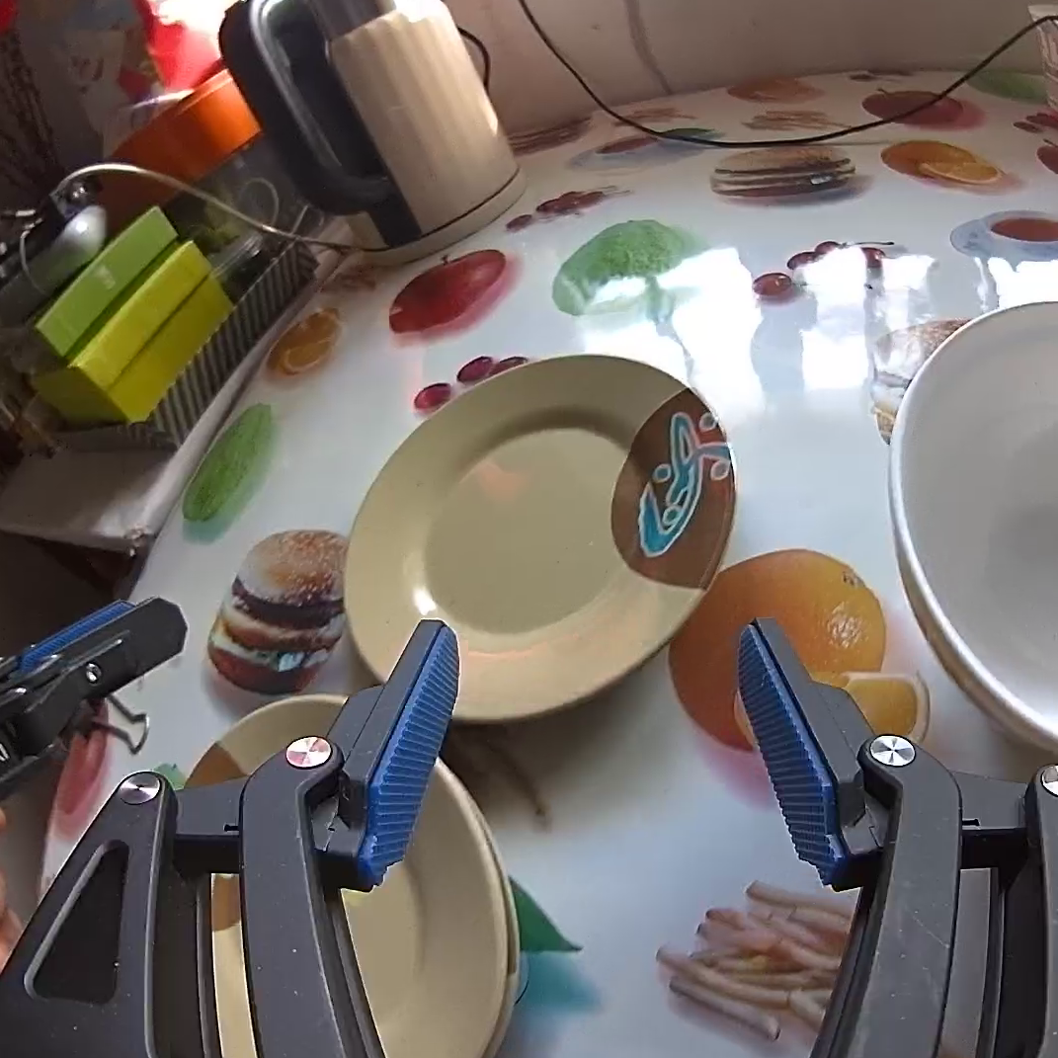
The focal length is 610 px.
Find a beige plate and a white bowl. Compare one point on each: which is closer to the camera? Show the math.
Beige plate: pixel (558, 513), depth ≈ 21.5 cm
White bowl: pixel (1052, 442), depth ≈ 11.8 cm
Depths: 11.8 < 21.5
Answer: white bowl
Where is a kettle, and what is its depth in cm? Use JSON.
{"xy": [356, 76], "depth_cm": 30.9}
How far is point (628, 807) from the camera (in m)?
0.152
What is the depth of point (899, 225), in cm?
27.0
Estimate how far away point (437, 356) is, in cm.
32.0
